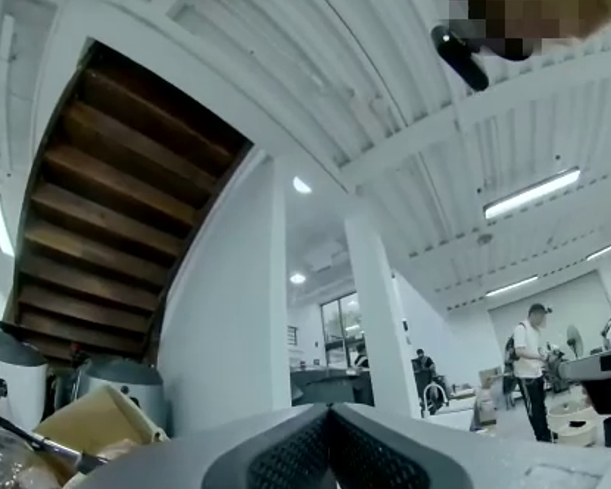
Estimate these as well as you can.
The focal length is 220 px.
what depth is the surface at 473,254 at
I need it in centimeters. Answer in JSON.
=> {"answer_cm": 322.7}
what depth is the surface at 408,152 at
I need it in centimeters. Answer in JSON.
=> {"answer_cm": 161.5}
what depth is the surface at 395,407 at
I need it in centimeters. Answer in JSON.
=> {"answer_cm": 108.8}
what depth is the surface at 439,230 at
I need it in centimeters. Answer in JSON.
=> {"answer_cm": 273.9}
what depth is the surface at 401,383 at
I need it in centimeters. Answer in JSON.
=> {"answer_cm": 114.0}
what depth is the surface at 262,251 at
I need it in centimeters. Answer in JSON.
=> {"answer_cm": 115.5}
